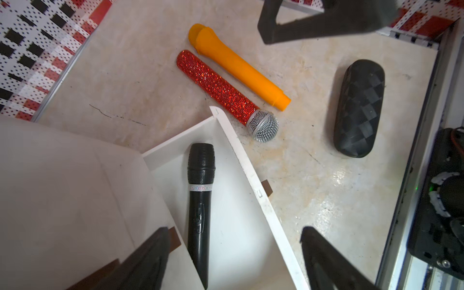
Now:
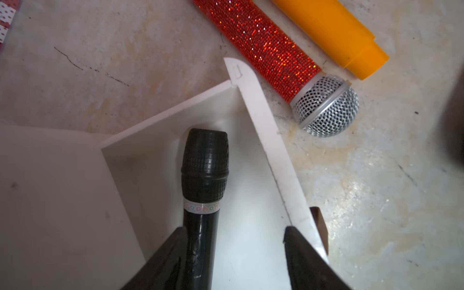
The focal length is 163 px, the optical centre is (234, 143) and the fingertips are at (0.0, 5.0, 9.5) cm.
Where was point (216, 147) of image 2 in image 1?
[207, 151]
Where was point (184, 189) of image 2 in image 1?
[190, 178]
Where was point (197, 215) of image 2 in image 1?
[198, 193]
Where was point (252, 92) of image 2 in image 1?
[224, 121]
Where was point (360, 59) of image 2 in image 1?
[278, 101]
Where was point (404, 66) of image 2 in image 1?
[303, 103]
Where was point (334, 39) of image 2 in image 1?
[264, 93]
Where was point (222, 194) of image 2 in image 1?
[212, 180]
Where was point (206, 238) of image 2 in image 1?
[204, 208]
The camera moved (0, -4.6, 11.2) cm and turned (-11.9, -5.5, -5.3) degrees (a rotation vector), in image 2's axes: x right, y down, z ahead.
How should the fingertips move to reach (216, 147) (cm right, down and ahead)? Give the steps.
Same point in image 1: (207, 151)
Lens distortion: small
Without the rotation = (207, 151) rotated by (11.9, 5.5, 5.3) degrees = (224, 115)
Parallax in y = 115 − 147 = -32 px
Pixels from centre = 115 − 143 = -28 px
Depth = (focal length × move down − pixels from centre × move ahead) ÷ parallax = (163 × (-4.6) − (-28) × 11.2) ÷ (-32) = (-749.8 − (-313.6)) ÷ (-32) = -436.2 ÷ (-32) = 13.6 cm
Right of the camera = (x − centre x) × depth ÷ focal length = (216 − 234) × 13.6 ÷ 163 = -1.5 cm
Down from the camera = (y − centre y) × depth ÷ focal length = (147 − 143) × 13.6 ÷ 163 = 0.3 cm
From the fingertips = (right, down, depth) − fingertips = (-1.5, 0.3, 13.6) − (0.0, 5.0, 9.5) = (-1.5, -4.7, 4.1) cm
Between the fingers? no
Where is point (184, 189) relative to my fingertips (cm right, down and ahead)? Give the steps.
Same point in image 1: (190, 178)
Lens distortion: small
Without the rotation = (190, 178) rotated by (11.9, 5.5, 5.3) degrees = (206, 140)
Parallax in y = 140 − 189 = -49 px
Pixels from centre = 140 − 143 = -3 px
Depth = (focal length × move down − pixels from centre × move ahead) ÷ parallax = (163 × (-4.6) − (-3) × 11.2) ÷ (-49) = (-749.8 − (-33.6)) ÷ (-49) = -716.2 ÷ (-49) = 14.6 cm
Right of the camera ≈ -4.4 cm
Down from the camera ≈ 3.9 cm
From the fingertips = (right, down, depth) − fingertips = (-4.4, 3.9, 14.6) − (0.0, 5.0, 9.5) = (-4.4, -1.1, 5.1) cm
Between the fingers? no
